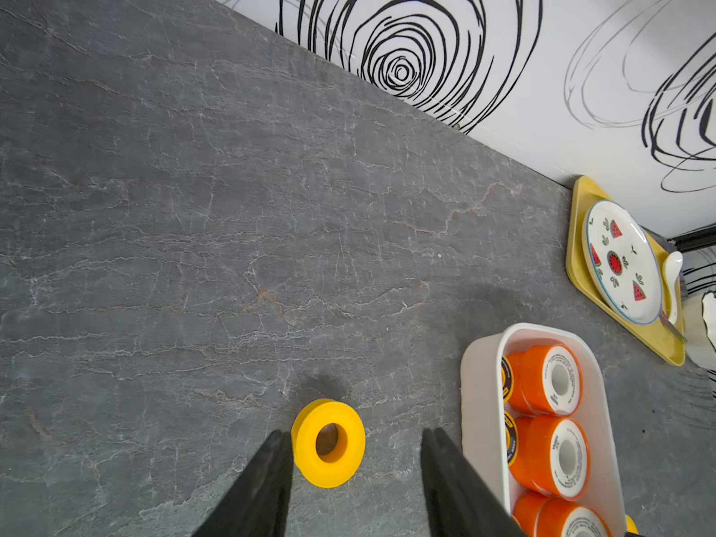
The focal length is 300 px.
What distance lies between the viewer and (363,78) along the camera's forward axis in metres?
0.413

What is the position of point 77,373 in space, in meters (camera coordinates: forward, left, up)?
(0.203, 0.193, -0.068)

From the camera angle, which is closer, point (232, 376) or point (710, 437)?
point (232, 376)

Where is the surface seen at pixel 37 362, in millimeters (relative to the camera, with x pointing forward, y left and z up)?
(196, 213, -58)

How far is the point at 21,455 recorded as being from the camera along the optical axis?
0.183 metres

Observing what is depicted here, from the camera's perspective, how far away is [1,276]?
200 millimetres

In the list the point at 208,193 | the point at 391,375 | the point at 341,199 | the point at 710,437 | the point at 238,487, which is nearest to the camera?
the point at 238,487

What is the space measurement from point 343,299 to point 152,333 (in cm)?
16.0

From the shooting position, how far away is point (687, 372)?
21.67 inches

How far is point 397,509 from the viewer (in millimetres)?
271

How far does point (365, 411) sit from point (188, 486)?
0.147 metres

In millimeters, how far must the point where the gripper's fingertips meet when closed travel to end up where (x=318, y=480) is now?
168

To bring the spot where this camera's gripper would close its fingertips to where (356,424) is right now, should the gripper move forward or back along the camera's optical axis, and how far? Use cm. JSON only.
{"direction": "forward", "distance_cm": 15.4}

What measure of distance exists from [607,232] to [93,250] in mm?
708

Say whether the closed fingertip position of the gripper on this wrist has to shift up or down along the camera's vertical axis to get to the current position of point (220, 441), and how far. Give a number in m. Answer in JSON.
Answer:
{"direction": "down", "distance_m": 0.073}

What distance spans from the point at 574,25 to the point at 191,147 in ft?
1.433

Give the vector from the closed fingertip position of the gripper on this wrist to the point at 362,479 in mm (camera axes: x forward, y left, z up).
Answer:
(169, -4, -123)

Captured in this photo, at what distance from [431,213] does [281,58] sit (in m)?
0.243

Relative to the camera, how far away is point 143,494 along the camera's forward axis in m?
0.201

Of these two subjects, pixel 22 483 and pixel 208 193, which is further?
pixel 208 193

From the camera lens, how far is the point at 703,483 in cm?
48.5

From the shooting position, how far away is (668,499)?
1.435 feet

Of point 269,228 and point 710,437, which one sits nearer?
point 269,228

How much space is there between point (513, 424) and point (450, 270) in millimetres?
171

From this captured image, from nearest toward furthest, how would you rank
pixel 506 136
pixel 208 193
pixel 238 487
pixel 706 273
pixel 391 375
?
pixel 238 487, pixel 208 193, pixel 391 375, pixel 506 136, pixel 706 273

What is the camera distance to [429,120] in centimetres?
42.6

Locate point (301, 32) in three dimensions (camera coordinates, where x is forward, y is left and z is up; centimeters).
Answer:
(37.0, 6.9, 27.0)
